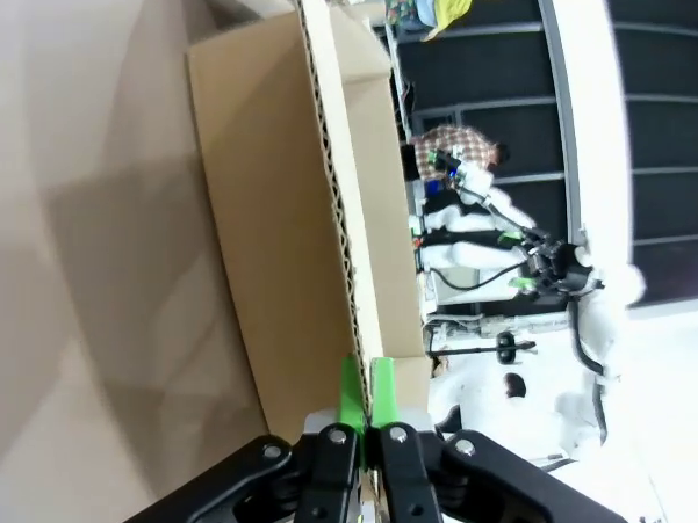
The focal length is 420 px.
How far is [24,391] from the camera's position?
0.112 metres

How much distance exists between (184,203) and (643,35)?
5.080m

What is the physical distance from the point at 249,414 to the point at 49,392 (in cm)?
16.3

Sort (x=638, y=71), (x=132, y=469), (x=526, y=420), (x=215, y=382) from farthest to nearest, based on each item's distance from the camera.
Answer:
(x=638, y=71) → (x=526, y=420) → (x=215, y=382) → (x=132, y=469)

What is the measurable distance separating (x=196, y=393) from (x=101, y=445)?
77 millimetres

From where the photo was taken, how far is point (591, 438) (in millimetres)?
890

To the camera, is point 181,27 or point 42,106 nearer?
point 42,106

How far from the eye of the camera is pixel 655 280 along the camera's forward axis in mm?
4157

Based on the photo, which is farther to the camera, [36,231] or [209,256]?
[209,256]

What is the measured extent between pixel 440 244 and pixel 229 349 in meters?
2.136

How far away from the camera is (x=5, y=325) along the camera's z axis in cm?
10.9

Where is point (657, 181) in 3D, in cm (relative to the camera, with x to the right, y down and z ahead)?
(347.7, -92.4, 378.5)

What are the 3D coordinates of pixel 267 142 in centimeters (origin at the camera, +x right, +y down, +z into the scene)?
(-4.6, -6.7, 22.8)

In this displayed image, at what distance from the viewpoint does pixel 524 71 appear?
3.932m

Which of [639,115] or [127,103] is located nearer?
[127,103]

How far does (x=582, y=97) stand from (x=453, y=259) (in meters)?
2.991

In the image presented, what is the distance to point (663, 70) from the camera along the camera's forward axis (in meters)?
3.326

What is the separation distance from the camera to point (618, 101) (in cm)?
360.7

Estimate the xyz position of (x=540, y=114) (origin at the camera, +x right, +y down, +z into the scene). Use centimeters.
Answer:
(207.5, -161.0, 406.1)

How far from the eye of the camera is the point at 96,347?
0.500 feet

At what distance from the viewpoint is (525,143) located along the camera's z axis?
422.9cm

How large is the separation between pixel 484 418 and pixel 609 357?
0.338 m

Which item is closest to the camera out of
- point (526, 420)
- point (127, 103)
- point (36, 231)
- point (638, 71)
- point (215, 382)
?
point (36, 231)
